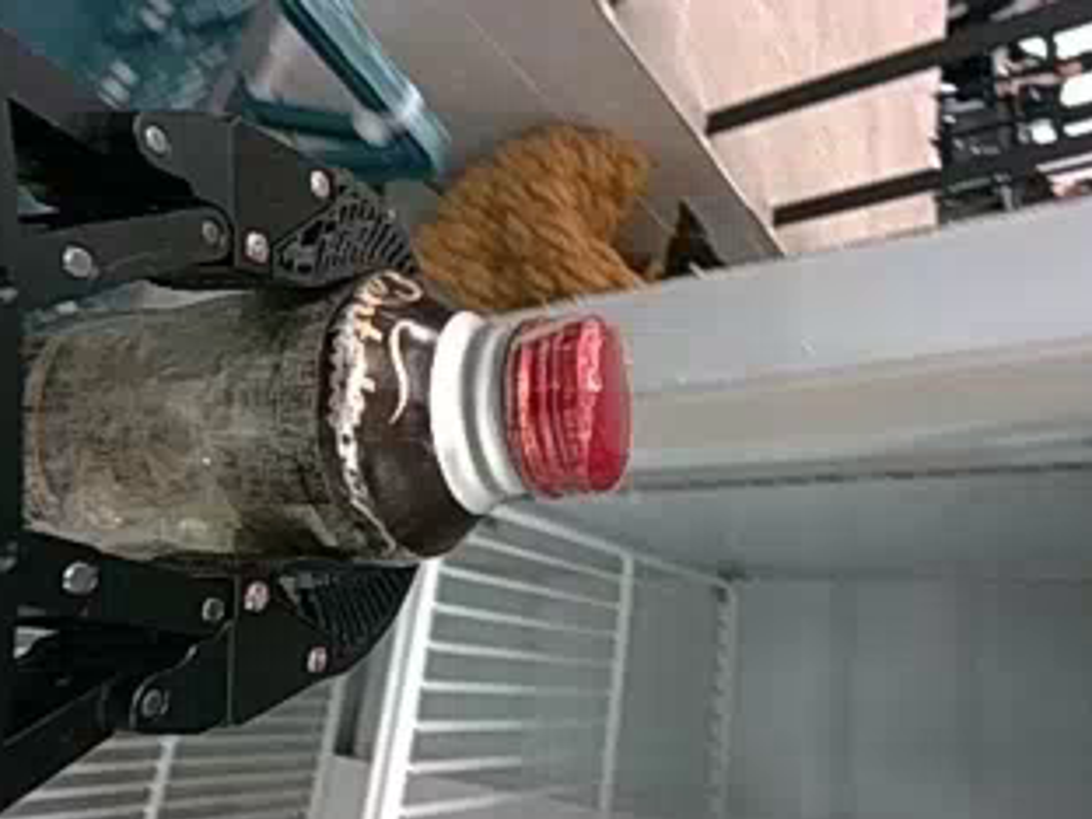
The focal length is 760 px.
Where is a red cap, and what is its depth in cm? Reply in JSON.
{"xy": [568, 393], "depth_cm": 12.9}
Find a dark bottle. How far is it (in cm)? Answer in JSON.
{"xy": [274, 425], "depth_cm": 12.9}
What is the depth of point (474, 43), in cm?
105.7
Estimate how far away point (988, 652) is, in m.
0.523
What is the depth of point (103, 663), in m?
0.105
